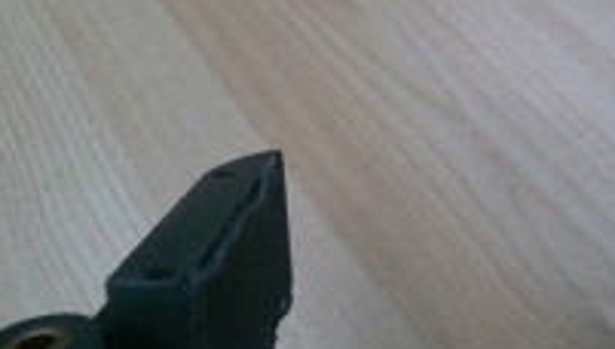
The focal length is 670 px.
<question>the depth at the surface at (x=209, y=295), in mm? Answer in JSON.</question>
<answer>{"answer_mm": 71}</answer>
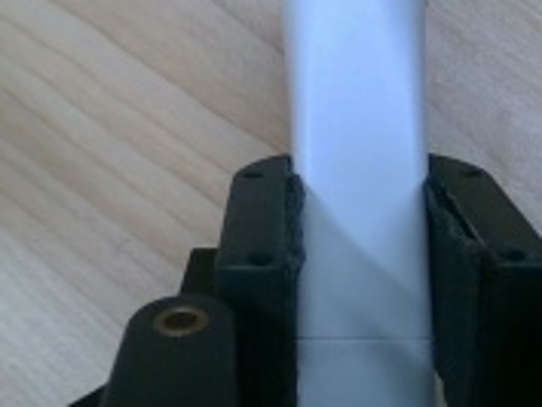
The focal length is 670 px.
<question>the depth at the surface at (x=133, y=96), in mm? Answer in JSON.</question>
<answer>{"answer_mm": 135}</answer>
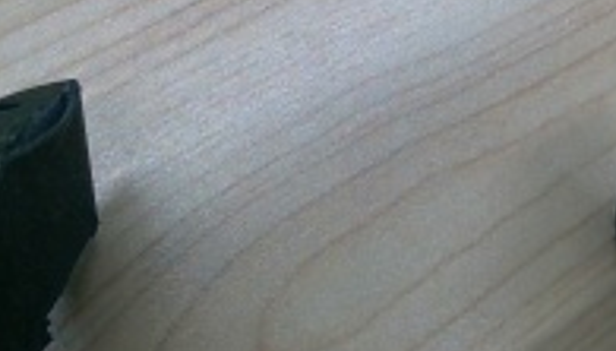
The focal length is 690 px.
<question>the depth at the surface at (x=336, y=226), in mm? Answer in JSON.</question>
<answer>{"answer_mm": 101}</answer>
